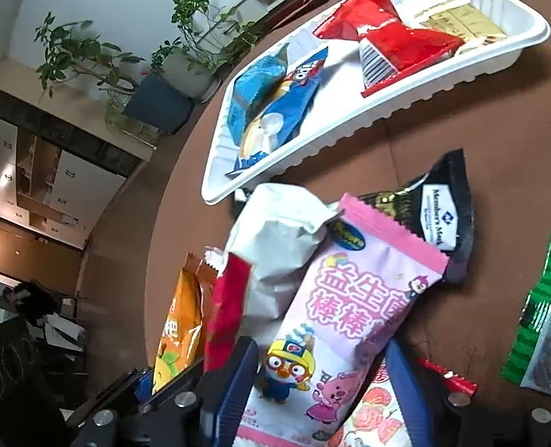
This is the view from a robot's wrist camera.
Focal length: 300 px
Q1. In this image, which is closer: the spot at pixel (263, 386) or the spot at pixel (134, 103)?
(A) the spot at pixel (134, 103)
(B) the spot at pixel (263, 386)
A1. (B) the spot at pixel (263, 386)

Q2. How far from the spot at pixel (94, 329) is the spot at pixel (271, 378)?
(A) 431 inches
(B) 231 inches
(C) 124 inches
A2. (C) 124 inches

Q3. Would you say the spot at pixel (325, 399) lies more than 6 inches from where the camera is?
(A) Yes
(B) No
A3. (B) No

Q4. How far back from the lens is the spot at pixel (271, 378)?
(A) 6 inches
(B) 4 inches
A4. (B) 4 inches

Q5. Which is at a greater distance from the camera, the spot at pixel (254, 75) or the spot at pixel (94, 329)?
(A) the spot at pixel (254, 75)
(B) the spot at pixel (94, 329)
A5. (B) the spot at pixel (94, 329)

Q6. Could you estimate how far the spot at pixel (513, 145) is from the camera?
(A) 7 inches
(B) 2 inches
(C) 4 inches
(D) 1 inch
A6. (C) 4 inches

